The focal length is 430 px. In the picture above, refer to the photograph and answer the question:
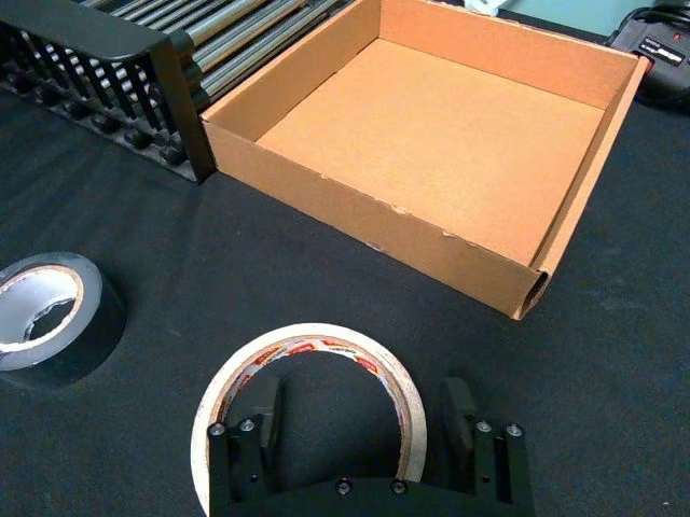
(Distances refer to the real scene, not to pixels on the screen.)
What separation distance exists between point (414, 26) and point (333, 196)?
20.4 centimetres

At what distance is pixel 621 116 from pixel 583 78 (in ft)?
0.256

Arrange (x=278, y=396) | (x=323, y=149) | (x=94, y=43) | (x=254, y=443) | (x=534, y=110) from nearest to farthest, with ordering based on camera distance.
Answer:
1. (x=254, y=443)
2. (x=278, y=396)
3. (x=94, y=43)
4. (x=323, y=149)
5. (x=534, y=110)

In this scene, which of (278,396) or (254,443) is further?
(278,396)

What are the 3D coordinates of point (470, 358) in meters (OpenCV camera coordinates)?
(0.056, 0.043, 0.193)

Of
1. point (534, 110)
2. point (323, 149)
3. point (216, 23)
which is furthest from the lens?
point (534, 110)

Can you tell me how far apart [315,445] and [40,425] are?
11.8 cm

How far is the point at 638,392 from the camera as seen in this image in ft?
0.599

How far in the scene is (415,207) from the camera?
0.807 ft

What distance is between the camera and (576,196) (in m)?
0.196

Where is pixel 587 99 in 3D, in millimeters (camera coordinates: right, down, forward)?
(170, -117, 298)

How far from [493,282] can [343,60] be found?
22.6 cm

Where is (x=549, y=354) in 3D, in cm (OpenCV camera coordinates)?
(9.2, 4.1, 19.3)

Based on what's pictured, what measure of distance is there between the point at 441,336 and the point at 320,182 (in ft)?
0.314

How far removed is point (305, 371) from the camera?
0.627ft

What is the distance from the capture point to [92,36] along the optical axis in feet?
0.644

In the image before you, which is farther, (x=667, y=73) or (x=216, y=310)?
(x=667, y=73)

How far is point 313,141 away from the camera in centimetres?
28.1

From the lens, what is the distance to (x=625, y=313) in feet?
0.671

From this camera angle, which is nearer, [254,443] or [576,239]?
[254,443]

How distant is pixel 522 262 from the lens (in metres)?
0.223

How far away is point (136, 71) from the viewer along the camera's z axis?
0.721 ft

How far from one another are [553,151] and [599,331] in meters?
0.129
